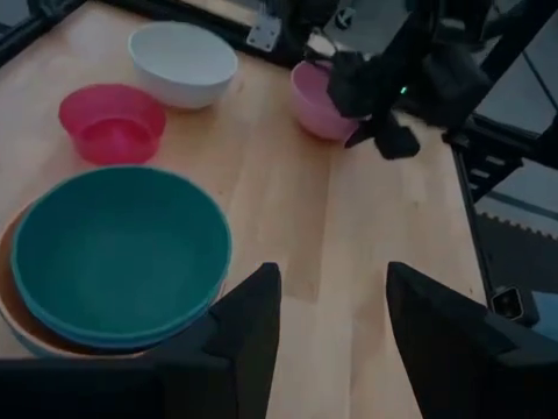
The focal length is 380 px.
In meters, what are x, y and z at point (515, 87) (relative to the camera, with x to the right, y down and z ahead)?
(1.911, -0.982, 2.906)

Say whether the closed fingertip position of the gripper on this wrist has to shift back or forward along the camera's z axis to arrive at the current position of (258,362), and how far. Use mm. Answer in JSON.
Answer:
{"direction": "back", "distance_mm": 34}

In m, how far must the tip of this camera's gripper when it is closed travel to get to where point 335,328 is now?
0.34

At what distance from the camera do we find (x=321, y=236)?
49.6cm

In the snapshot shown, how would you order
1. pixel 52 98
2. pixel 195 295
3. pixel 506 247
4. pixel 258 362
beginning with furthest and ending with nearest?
pixel 506 247, pixel 52 98, pixel 195 295, pixel 258 362

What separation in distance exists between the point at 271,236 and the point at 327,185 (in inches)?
5.40

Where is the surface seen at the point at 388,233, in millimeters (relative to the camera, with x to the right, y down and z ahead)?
(159, 35, 535)

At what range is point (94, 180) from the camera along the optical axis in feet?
1.01

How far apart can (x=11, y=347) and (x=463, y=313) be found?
381 mm

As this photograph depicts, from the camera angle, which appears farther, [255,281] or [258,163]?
[258,163]

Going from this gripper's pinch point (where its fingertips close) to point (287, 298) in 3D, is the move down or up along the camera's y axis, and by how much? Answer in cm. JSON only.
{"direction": "down", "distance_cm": 8.1}

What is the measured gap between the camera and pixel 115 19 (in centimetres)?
66.4

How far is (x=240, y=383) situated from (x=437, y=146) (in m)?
0.74

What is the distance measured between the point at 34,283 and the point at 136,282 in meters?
0.07

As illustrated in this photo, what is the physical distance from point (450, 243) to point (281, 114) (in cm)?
34.0

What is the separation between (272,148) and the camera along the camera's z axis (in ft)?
1.88

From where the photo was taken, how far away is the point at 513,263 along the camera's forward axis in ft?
5.56

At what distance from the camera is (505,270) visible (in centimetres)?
164.7

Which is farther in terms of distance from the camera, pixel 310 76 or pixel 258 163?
pixel 310 76

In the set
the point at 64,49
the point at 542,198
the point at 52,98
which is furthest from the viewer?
the point at 542,198

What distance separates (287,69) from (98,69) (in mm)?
327

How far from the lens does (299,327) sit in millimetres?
409

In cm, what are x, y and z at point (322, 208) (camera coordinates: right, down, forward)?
(6.2, -0.1, 52.7)

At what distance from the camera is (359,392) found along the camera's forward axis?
0.38 meters

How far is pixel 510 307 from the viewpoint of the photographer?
1.589 feet

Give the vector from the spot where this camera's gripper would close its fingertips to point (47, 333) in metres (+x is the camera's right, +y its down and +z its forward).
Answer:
(-0.175, 0.064, 0.156)

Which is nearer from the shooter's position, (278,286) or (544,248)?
(278,286)
